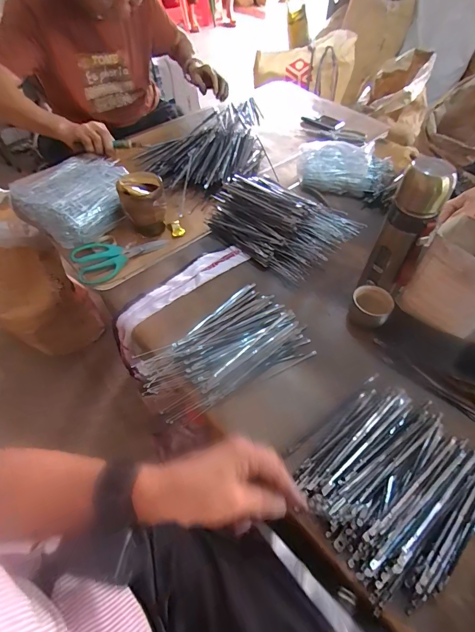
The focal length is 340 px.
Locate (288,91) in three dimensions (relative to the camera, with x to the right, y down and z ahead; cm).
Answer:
(18.4, -81.4, 120.8)

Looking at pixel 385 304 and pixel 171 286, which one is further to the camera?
pixel 171 286

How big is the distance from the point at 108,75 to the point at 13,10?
0.292m

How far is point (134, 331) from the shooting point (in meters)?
0.576

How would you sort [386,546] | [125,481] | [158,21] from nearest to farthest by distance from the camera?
[125,481], [386,546], [158,21]

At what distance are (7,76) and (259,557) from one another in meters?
1.058

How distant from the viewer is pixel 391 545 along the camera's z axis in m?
0.363

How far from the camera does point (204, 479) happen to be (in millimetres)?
285

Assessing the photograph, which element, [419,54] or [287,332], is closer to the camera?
[287,332]

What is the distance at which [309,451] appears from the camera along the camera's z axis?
0.442m

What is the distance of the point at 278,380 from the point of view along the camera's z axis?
0.514 m

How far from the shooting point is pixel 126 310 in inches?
23.14

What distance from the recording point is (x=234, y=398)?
19.56 inches

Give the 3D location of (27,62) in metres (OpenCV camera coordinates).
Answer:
(-0.503, -0.607, 0.803)

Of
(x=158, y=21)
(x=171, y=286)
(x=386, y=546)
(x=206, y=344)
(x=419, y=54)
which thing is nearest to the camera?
(x=386, y=546)

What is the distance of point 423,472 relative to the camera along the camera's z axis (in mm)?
413

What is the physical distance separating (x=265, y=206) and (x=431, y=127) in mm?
928

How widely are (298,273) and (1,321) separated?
1019 mm

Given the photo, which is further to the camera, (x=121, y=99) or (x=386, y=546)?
(x=121, y=99)

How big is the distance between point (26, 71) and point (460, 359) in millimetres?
1132

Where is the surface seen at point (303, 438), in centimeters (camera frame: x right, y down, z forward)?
(9.0, 16.8, 46.1)

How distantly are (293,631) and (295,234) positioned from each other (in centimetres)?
56.1

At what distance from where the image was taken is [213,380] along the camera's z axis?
501mm
